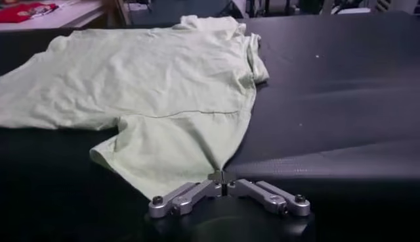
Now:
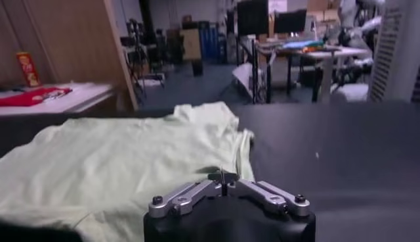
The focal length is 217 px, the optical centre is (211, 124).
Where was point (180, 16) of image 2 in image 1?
out of view
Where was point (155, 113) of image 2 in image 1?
[159, 26]
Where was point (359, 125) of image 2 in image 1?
[357, 33]
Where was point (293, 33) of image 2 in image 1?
out of view
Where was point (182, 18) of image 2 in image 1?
out of view
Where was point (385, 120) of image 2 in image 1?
[382, 29]
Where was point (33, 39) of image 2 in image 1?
out of view
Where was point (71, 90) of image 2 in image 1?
[57, 6]
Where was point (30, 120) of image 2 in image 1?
[27, 35]
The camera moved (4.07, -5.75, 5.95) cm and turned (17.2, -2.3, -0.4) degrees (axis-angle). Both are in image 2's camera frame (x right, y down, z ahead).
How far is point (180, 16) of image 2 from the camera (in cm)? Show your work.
Match in image 1: out of view, so can't triangulate
Estimated depth: about 705.9 cm
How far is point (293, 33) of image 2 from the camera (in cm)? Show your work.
Match in image 1: out of view, so can't triangulate
Estimated depth: about 360.7 cm
